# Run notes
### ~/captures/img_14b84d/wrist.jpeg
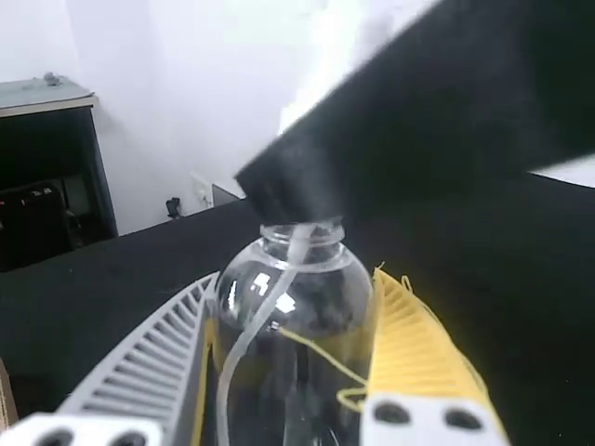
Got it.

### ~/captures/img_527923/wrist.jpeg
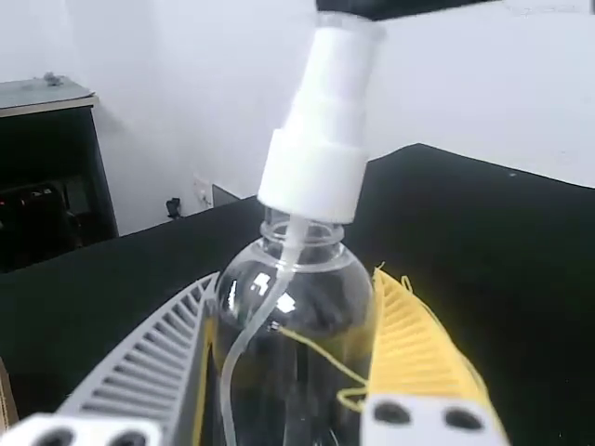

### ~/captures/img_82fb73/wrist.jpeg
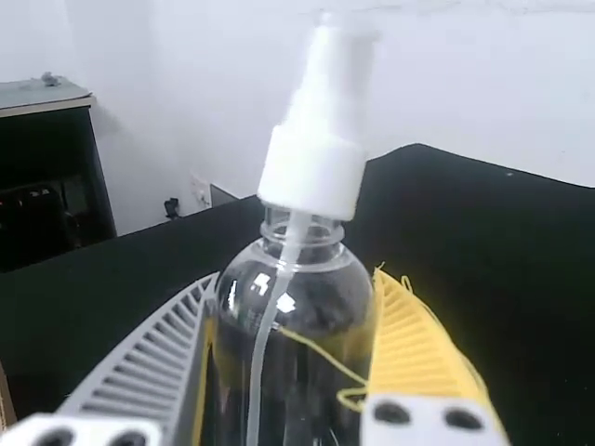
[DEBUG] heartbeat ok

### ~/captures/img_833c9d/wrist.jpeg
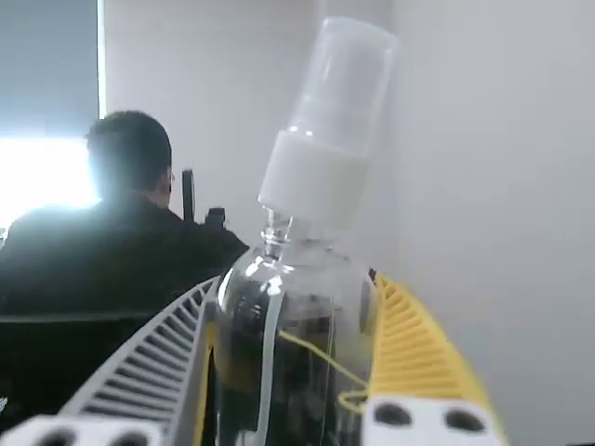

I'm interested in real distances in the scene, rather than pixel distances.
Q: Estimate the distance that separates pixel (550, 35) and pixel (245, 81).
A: A string stretched from pixel (550, 35) to pixel (245, 81) would measure 37.4 in.
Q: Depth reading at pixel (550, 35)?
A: The range from the camera to pixel (550, 35) is 32.7 in.
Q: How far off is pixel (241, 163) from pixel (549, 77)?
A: The distance from pixel (549, 77) to pixel (241, 163) is 37.5 in.
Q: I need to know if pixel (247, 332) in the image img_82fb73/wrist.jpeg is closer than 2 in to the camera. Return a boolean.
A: false
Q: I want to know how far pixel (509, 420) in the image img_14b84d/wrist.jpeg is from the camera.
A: The camera is separated from pixel (509, 420) in the image img_14b84d/wrist.jpeg by 11.4 in.
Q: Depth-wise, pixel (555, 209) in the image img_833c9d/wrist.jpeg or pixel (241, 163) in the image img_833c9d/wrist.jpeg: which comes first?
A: Weighing pixel (555, 209) in the image img_833c9d/wrist.jpeg against pixel (241, 163) in the image img_833c9d/wrist.jpeg for camera distance, the nearer is pixel (555, 209) in the image img_833c9d/wrist.jpeg.
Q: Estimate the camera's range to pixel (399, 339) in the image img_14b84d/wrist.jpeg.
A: Looking through the camera, pixel (399, 339) in the image img_14b84d/wrist.jpeg is about 3.7 in away.
